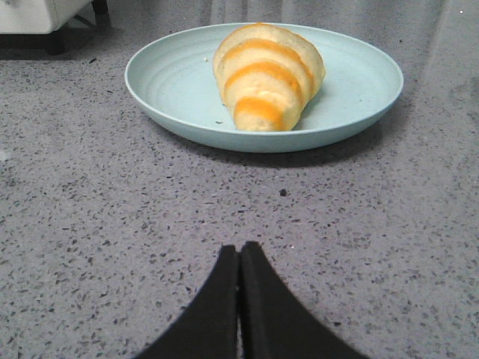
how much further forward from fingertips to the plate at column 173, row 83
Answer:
Around 21.0 centimeters.
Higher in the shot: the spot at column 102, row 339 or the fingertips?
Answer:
The fingertips.
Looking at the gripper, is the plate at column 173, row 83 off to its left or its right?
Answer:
Left.
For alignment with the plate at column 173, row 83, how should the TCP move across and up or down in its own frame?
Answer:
5.4 centimeters left, 3.3 centimeters up.
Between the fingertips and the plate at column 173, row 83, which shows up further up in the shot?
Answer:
The plate at column 173, row 83.
